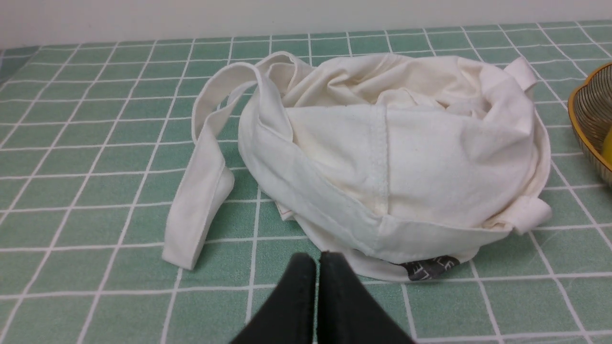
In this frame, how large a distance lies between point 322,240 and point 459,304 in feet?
0.30

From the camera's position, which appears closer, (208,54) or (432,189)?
(432,189)

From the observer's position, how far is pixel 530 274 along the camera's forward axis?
277 mm

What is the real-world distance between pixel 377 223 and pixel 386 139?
47 millimetres

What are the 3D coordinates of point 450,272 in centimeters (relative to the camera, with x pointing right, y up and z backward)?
(9.1, -6.1, -27.9)

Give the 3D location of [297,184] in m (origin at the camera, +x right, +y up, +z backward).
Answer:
(-0.006, -0.005, -0.269)

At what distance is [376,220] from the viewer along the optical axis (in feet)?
0.77

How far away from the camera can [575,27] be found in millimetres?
532

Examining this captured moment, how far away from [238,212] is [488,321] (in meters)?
0.18

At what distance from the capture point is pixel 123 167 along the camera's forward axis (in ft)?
1.18

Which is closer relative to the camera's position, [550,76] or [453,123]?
[453,123]

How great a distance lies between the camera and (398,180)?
240mm

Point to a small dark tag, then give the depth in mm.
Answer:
(429,268), 266 mm

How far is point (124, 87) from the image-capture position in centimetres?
45.2

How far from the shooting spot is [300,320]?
3.19 inches

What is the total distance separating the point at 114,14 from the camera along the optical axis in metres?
0.51

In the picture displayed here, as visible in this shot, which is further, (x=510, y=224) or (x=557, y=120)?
(x=557, y=120)

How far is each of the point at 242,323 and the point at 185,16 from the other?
39.2 centimetres
